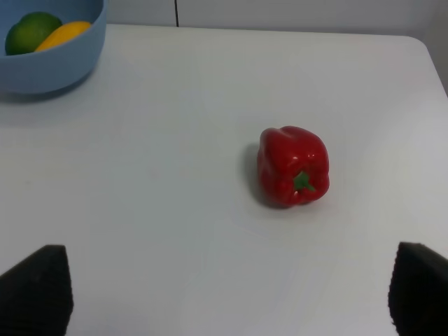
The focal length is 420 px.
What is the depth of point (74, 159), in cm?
49.9
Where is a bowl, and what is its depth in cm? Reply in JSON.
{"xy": [50, 47], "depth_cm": 52.3}
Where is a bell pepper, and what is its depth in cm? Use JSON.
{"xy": [292, 166], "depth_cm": 42.0}
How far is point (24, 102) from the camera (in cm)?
56.1
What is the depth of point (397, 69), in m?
0.60
